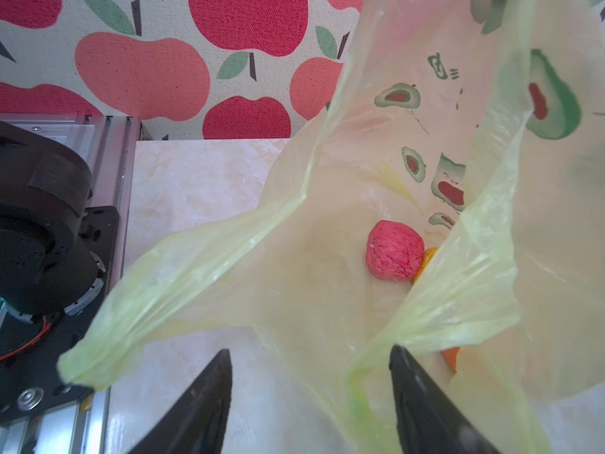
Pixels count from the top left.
Camera-to-spot at (247, 44) range? Report lengths in m. Roughly is fine. Just the number. 0.43
Report the point-to-point distance between the spot at (325, 436) and the spot at (364, 239). Report lengths in m. Roughly is fine. Just the number. 0.23
What's the 3D distance the spot at (579, 402) to the spot at (205, 166)? Report lengths in m. Roughly is fine. Just the number. 0.56
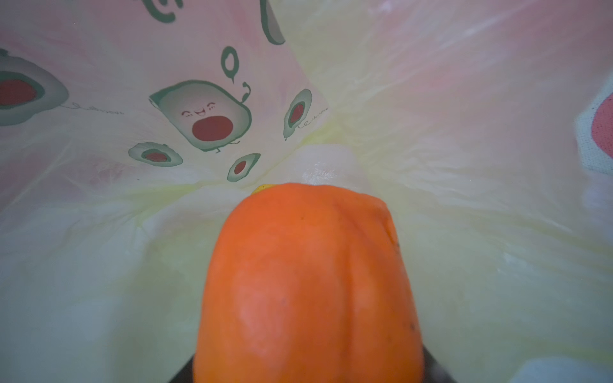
Camera-to-spot at (368, 316) range? Report lengths in m. Roughly is fine. Just the number. 0.06
Report the point-to-point distance between the spot at (111, 345) and the spot at (70, 342). Report lengths in m. Roughly is fine. Just the number. 0.04
What's the 3D distance the spot at (277, 300) to the spot at (137, 355)? Report lengths in m. Roughly is fine. Just the number. 0.20
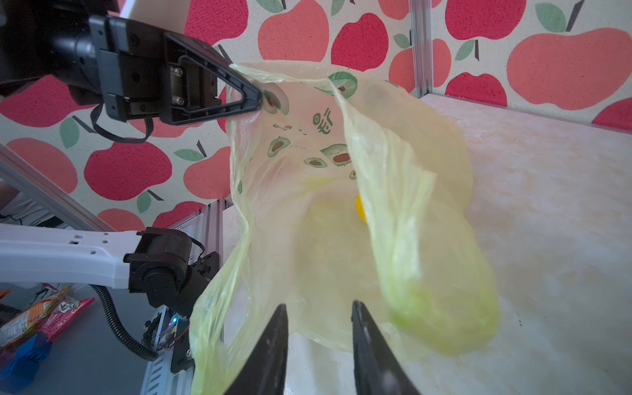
Camera-to-spot at (549, 329) range? Report lengths in m. Roughly is fine. Just the number. 0.23
Report the point-to-point distance between the spot at (549, 329) and the spot at (556, 256). Report lengths in m. Roughly is fine. Just the number. 0.09
What's the 3D distance the spot at (108, 261) to the spot at (74, 237)? Report lengths in m. Roughly is fine. Just the number. 0.06
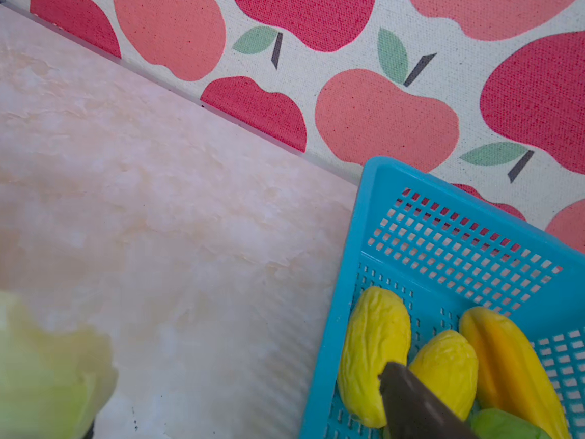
Camera-to-spot at (57, 259) range? Report lengths in m. Roughly is fine. Just the number. 0.28
Report the point-to-point distance between the spot at (233, 136) and the spot at (354, 393). Report lengths in m. Roughly is fine. Just the number. 0.34
What's the 3D distance the spot at (57, 259) to the spot at (174, 242)? Report lengths in m. Roughly is fine. Just the number. 0.11
